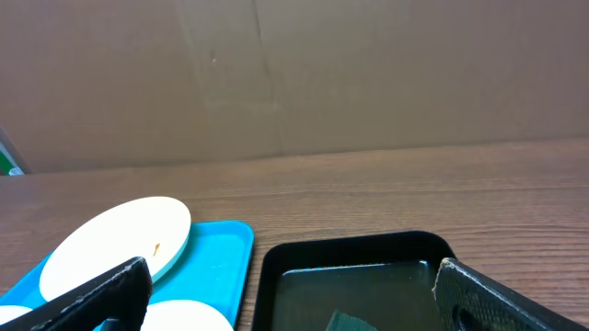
- To drop the white plate located at 142,229 out of the shot soonest, which way should the camera pan, right or left?
- right
- Suppose the planner flips the frame vertically. Which side, right or left, holds the white plate located at 142,229?
- left
